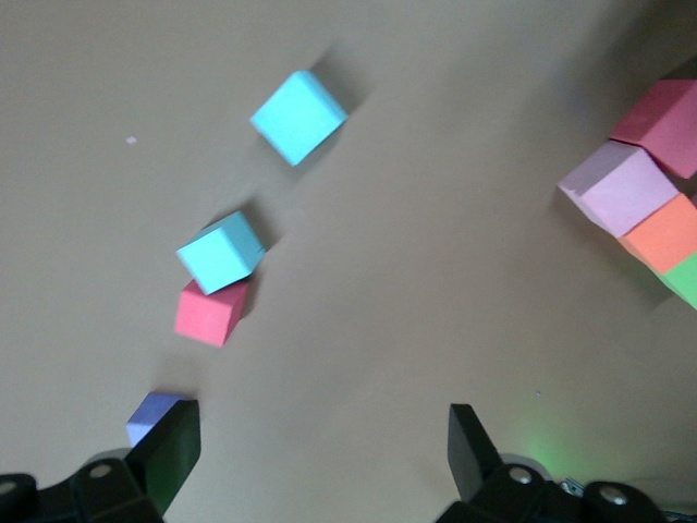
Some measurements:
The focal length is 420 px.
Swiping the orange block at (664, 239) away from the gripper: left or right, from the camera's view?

right

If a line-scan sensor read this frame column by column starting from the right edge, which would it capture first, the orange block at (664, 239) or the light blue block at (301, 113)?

the orange block

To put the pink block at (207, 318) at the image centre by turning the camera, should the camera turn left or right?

left

